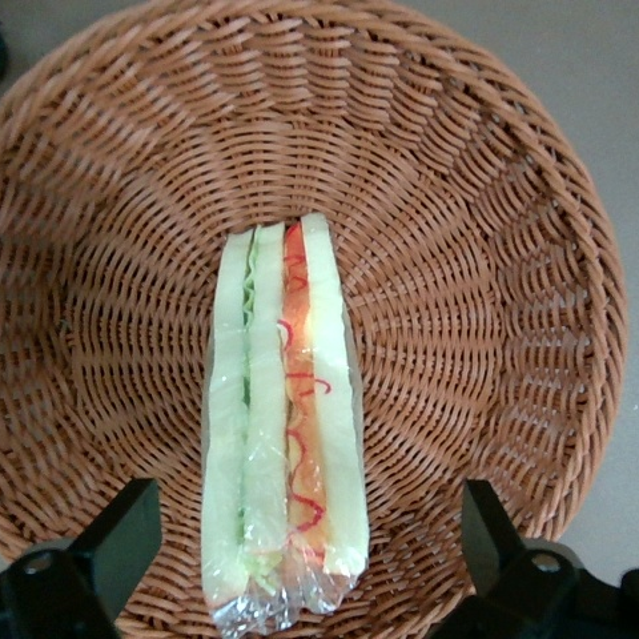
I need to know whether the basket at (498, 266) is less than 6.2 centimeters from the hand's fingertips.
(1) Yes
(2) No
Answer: (2)
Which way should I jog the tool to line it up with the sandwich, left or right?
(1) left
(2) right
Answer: (1)
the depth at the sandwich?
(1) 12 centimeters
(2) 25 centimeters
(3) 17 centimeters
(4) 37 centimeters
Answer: (3)
